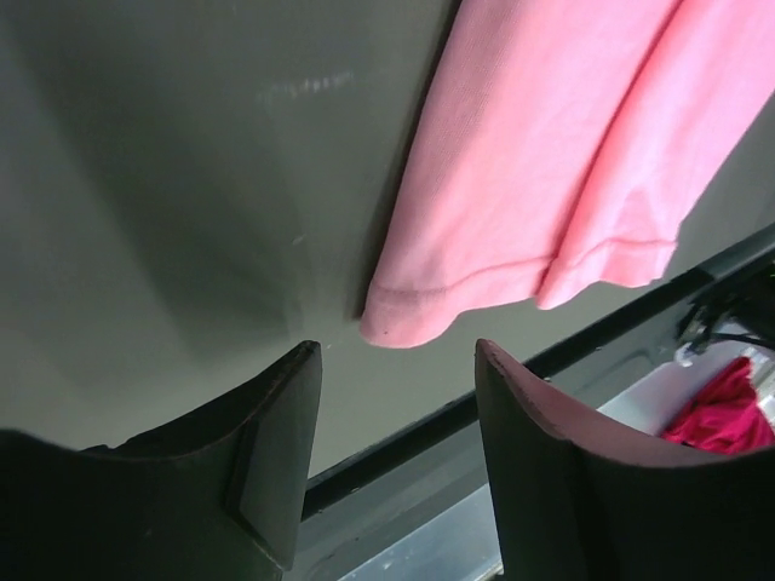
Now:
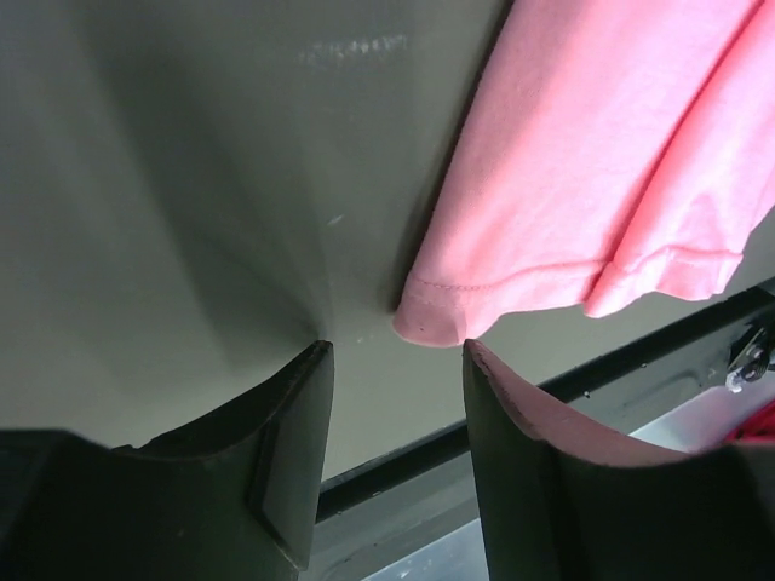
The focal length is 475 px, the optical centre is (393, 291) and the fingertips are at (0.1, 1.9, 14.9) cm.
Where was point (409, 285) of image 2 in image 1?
[372, 294]
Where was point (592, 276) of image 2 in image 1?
[541, 272]
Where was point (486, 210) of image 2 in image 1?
[437, 220]
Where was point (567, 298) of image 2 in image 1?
[519, 293]
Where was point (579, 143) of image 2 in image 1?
[517, 156]
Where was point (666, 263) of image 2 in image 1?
[608, 255]
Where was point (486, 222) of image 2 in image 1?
[438, 231]
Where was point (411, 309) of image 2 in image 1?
[374, 315]
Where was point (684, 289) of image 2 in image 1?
[626, 278]
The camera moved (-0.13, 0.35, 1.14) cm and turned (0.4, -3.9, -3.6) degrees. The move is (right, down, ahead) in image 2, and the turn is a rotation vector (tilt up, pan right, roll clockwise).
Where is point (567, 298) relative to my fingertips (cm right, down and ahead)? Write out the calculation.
In image 1: (519, 293)
Lens distortion: small
Corrected for the turn = (519, 293) rotated by (-0.4, 3.9, 3.6) degrees = (554, 305)
Disparity in x = 554 - 567 = -13 px
Pixels from centre = 554 - 393 = 161 px
Depth = (focal length * move right - pixels from centre * move ahead) / disparity = (475 * (-0.13) - 161 * 1.14) / (-13) = (-61.75 - 183.54) / (-13) = -245.29 / (-13) = 18.9 cm
Right of the camera = (x - centre x) * depth / focal length = (567 - 393) * 18.9 / 475 = 6.9 cm
Down from the camera = (y - centre y) * depth / focal length = (298 - 291) * 18.9 / 475 = 0.3 cm
From the fingertips = (right, down, depth) - fingertips = (6.9, 0.3, 18.9) - (0.1, 1.9, 14.9) = (6.8, -1.6, 4.0) cm
Would the fingertips close on that exact spot? no
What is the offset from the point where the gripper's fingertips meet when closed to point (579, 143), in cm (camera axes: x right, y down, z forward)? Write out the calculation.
In image 1: (517, 156)
Lens distortion: small
Corrected for the turn = (517, 156) rotated by (-0.4, 3.9, 3.6) degrees = (560, 166)
Disparity in y = 166 - 143 = 23 px
Pixels from centre = 166 - 291 = -125 px
Depth = (focal length * move down - pixels from centre * move ahead) / disparity = (475 * 0.35 - (-125) * 1.14) / 23 = (166.25 - (-142.5)) / 23 = 308.75 / 23 = 13.4 cm
Right of the camera = (x - centre x) * depth / focal length = (579 - 393) * 13.4 / 475 = 5.2 cm
Down from the camera = (y - centre y) * depth / focal length = (143 - 291) * 13.4 / 475 = -4.2 cm
From the fingertips = (right, down, depth) - fingertips = (5.2, -4.2, 13.4) - (0.1, 1.9, 14.9) = (5.1, -6.1, -1.5) cm
Would the fingertips close on that exact spot? no
